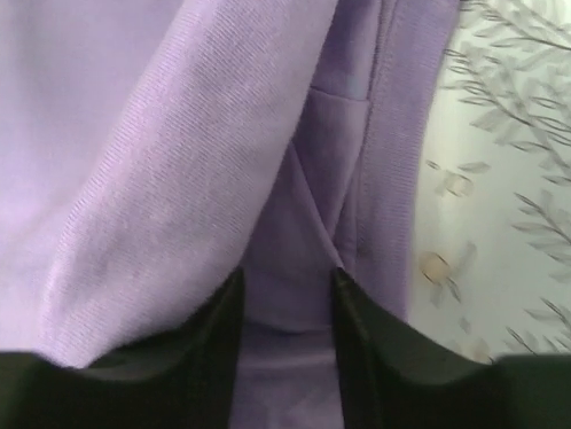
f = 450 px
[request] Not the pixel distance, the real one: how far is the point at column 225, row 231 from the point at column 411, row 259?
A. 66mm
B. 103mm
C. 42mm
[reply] A. 66mm
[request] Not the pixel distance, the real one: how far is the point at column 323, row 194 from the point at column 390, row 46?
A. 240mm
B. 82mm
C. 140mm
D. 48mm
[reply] D. 48mm
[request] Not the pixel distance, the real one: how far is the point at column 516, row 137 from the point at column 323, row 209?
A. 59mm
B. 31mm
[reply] A. 59mm
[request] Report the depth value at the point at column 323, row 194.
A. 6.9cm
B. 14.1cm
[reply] B. 14.1cm
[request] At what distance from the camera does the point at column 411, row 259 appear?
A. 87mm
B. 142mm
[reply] B. 142mm
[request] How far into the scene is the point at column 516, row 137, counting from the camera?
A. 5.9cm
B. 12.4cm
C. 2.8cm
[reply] B. 12.4cm
